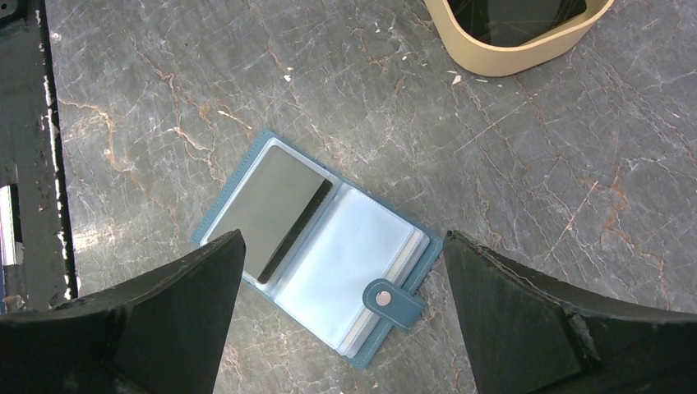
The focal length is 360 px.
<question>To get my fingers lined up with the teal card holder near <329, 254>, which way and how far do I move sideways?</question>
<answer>That's 1.0 centimeters left.</answer>
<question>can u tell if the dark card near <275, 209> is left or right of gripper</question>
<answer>Hmm, left.</answer>
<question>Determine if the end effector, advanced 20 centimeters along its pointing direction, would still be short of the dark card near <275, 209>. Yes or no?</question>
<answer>no</answer>
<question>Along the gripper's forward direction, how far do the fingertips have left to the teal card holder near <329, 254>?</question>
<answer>Approx. 4.1 centimeters.</answer>
